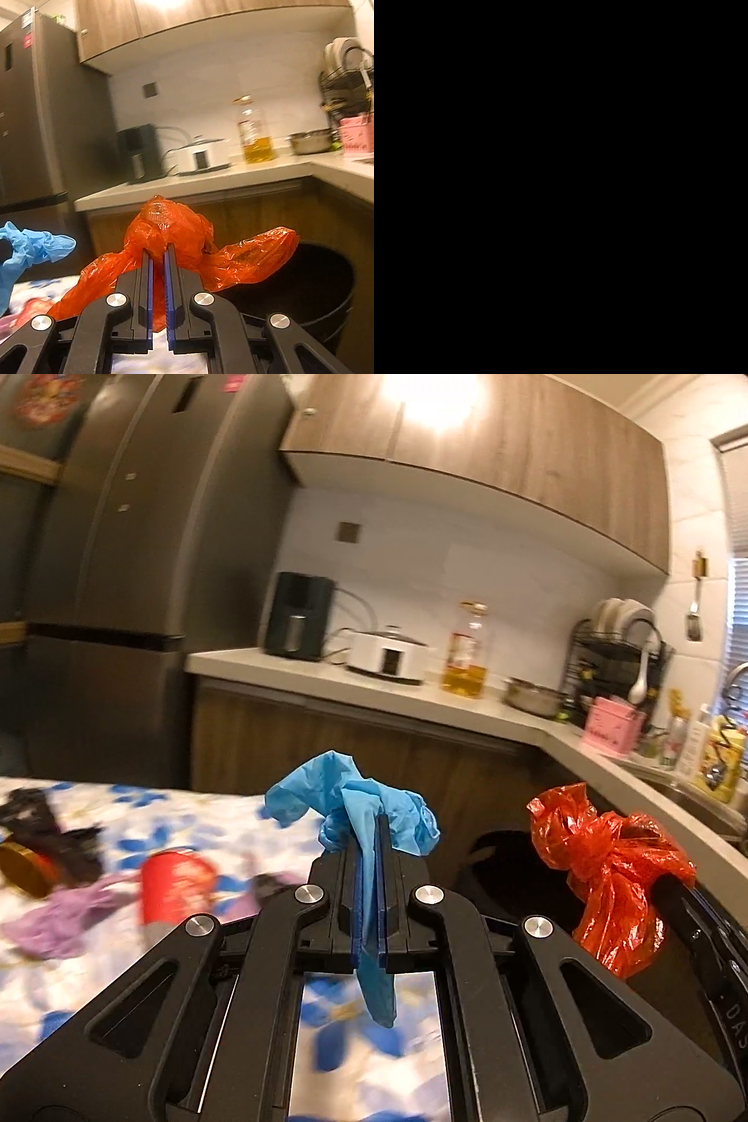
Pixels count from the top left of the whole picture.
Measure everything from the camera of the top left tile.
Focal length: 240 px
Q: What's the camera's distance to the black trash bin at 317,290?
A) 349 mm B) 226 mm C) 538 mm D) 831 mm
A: A
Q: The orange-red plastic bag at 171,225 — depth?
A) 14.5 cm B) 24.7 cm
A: A
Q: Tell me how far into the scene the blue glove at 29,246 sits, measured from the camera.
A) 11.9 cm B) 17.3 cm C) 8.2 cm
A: B
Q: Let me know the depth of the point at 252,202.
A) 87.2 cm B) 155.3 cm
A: A
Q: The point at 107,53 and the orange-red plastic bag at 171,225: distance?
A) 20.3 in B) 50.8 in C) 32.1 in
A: B
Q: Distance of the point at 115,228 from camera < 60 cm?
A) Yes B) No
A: B
